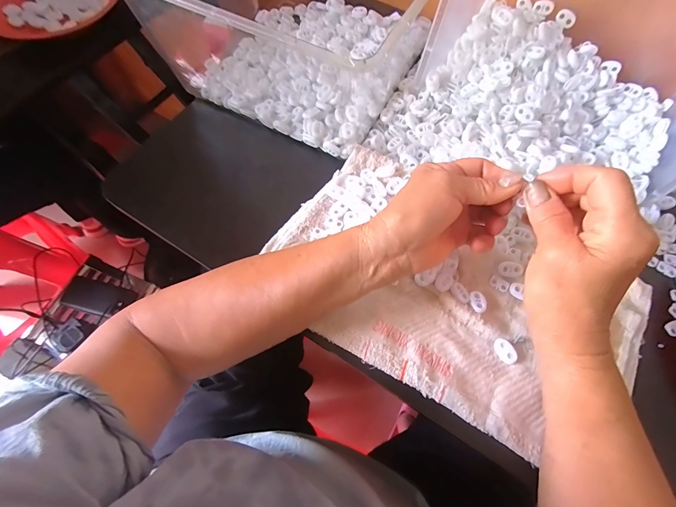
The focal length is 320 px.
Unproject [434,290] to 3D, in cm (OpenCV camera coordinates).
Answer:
(9.4, 3.6, 30.9)

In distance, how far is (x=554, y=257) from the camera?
0.208m

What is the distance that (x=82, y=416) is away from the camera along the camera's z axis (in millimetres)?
191

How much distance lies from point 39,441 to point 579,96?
583 millimetres

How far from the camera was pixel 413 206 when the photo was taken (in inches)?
9.32

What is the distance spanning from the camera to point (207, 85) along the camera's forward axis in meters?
0.417

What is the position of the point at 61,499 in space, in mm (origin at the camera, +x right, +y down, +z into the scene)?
(-137, 122, 158)

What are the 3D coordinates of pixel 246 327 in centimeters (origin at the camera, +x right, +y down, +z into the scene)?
(-7.3, 5.9, 25.3)

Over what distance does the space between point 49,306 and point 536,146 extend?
1.016 m

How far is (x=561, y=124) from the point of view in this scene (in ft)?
1.245

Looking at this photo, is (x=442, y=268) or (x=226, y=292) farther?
(x=442, y=268)

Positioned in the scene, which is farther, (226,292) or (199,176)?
(199,176)

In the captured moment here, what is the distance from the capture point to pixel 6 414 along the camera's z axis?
0.179m

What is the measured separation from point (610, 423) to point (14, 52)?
0.784m

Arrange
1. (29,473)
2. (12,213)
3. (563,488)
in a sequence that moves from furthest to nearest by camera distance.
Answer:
(12,213), (563,488), (29,473)

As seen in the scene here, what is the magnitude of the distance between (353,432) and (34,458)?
846 millimetres

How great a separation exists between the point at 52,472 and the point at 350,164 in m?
0.335

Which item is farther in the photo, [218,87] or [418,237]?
[218,87]

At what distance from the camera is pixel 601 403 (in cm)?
20.6

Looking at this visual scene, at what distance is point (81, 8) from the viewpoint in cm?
48.2

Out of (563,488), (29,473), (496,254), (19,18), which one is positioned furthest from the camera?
(19,18)

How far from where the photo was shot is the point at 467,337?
29.9 cm

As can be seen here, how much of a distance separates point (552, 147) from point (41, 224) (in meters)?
1.450
